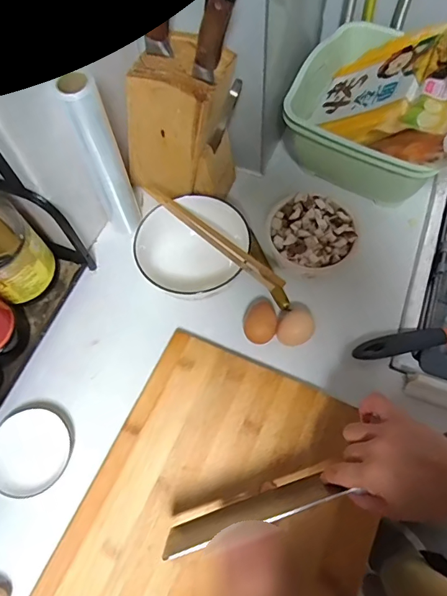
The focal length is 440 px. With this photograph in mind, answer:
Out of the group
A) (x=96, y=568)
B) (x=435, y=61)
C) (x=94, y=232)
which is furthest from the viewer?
(x=94, y=232)

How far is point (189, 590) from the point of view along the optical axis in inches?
18.28

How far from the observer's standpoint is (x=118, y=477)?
0.518 meters

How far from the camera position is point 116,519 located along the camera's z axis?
1.633 ft

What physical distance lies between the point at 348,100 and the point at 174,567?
63.8cm

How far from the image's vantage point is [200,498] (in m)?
0.498

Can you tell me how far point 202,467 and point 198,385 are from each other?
0.320 ft

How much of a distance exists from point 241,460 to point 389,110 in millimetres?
466

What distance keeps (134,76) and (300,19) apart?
1.182ft

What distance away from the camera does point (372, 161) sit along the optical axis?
1.921 ft

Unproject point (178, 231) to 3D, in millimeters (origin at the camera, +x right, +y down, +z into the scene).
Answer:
(-70, -103, 693)

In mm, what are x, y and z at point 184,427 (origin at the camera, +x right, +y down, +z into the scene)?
(-47, 156, 535)

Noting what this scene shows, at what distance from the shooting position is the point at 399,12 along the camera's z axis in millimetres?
646

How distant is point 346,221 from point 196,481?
37.6 cm

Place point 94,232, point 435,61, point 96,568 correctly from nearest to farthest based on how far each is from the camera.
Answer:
point 96,568 → point 435,61 → point 94,232

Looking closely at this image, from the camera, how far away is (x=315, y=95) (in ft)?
2.235

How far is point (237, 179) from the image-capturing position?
2.337 ft

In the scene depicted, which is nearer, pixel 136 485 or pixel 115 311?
pixel 136 485

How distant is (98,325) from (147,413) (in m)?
0.145

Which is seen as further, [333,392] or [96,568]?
[333,392]

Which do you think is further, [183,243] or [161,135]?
[183,243]

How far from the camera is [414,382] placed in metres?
0.535

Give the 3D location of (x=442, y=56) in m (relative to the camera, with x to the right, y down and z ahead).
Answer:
(0.265, -0.292, 0.536)
